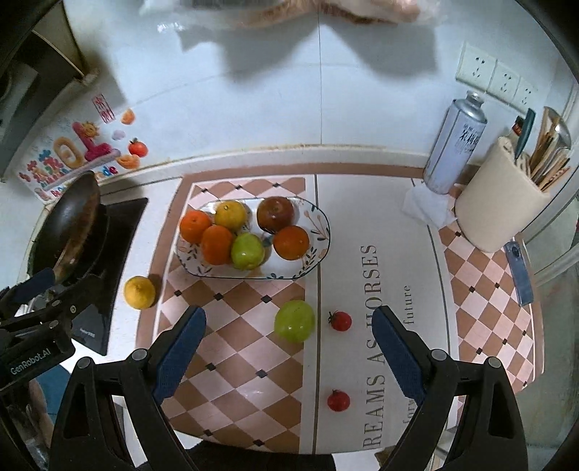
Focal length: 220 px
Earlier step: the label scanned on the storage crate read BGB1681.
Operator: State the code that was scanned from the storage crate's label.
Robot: BGB1681
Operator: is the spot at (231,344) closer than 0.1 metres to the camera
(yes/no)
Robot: No.
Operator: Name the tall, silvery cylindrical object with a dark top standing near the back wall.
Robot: A metal flask or bottle
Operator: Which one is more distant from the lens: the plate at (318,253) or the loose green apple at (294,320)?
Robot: The plate.
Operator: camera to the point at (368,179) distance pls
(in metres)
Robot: 0.452 metres.
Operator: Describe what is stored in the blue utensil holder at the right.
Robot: The utensil holder is cream or off-white, not blue, and it holds several kitchen utensils.
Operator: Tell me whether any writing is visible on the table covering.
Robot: Yes, there is.
